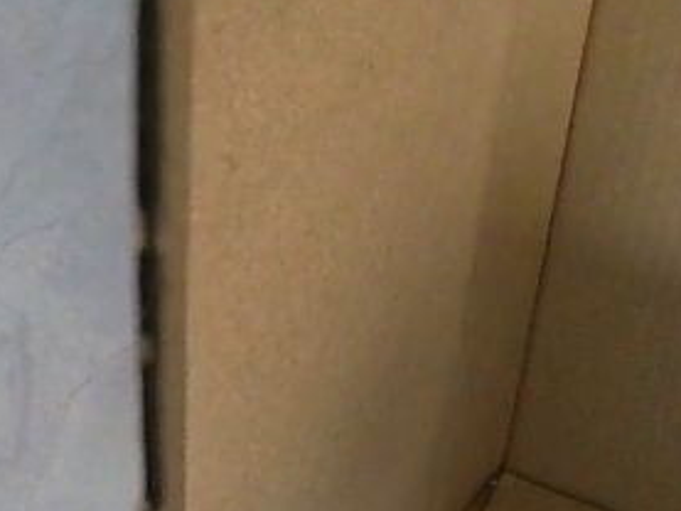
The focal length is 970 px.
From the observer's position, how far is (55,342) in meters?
0.350

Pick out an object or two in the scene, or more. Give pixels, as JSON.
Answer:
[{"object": "upright box wall", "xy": [355, 178]}]

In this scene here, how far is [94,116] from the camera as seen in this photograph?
329 mm

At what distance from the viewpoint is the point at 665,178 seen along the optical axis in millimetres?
239

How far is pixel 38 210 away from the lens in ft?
1.130

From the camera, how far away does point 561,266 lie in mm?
255

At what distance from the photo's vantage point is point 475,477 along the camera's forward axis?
0.856 ft

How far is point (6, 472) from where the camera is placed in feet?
1.213

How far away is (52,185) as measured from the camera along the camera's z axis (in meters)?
0.340
